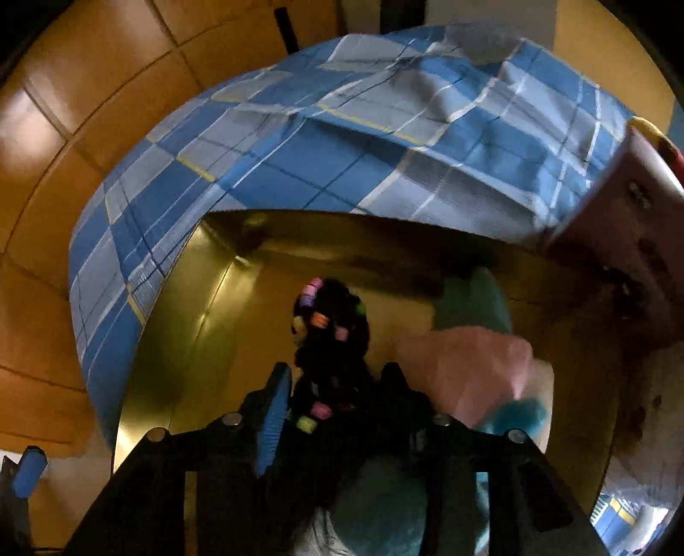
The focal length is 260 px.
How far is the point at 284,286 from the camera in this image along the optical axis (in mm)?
183

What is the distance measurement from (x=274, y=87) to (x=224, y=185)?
0.27m

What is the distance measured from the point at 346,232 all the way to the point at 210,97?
0.57 meters

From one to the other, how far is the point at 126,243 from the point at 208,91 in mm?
475

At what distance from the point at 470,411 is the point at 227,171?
0.31 m

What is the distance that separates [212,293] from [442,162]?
22.0 cm

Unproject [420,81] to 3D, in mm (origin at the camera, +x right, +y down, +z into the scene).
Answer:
(111, -286, 243)

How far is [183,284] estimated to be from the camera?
0.530ft

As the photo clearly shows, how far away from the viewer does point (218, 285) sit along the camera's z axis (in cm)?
19.3

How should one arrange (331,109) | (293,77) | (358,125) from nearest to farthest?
1. (358,125)
2. (331,109)
3. (293,77)

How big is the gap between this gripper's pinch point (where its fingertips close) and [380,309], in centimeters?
5.0

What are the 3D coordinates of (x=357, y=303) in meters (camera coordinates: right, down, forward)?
(0.011, 0.002, 0.137)

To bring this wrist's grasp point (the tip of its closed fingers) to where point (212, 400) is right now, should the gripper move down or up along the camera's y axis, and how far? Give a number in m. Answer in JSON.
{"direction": "down", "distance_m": 0.036}

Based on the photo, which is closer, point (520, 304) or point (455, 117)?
point (520, 304)

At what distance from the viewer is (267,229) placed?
17.0cm

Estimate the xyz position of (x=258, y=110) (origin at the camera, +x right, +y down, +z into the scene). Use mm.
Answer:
(-114, -278, 304)

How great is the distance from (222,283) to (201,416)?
10.4 cm

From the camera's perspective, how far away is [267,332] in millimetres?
174

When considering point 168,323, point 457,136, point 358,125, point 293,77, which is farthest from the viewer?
point 293,77

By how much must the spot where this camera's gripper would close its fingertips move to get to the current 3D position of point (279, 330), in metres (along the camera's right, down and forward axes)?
(-0.039, -0.015, 0.043)

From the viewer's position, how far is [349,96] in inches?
10.57

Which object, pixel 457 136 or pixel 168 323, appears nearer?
pixel 168 323

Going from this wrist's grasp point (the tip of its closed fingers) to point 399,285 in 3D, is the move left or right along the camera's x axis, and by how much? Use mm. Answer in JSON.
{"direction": "right", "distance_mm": 39}

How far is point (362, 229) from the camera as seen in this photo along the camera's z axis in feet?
0.46

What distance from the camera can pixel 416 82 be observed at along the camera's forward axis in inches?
9.70

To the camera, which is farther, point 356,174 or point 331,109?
point 331,109

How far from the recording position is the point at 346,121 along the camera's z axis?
0.24 m
